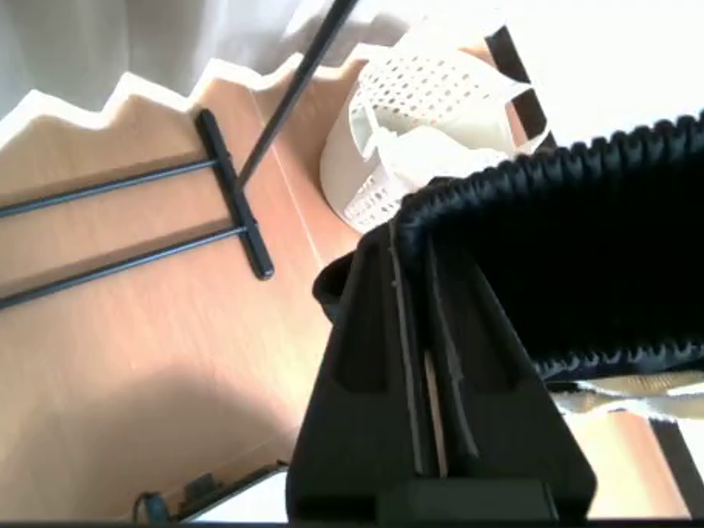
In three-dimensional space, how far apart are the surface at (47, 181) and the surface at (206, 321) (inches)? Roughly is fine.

16 in

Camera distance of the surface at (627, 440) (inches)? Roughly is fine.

57 in

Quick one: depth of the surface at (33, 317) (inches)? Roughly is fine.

37 in

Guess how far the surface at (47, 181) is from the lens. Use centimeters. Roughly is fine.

100 cm

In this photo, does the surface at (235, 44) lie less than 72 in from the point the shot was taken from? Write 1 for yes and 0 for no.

1

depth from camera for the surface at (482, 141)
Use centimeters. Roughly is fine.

121 cm

